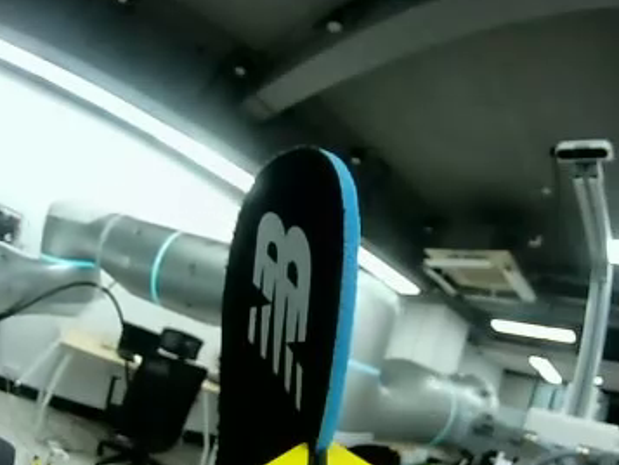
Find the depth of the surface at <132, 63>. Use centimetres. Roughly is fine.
Around 261 cm.
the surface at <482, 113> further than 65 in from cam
yes
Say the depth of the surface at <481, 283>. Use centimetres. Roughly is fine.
It's 366 cm away.
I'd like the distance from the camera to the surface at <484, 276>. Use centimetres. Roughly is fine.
Its depth is about 349 cm.
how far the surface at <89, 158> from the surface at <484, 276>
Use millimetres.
Around 3897 mm, point to point.
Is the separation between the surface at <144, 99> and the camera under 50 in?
no
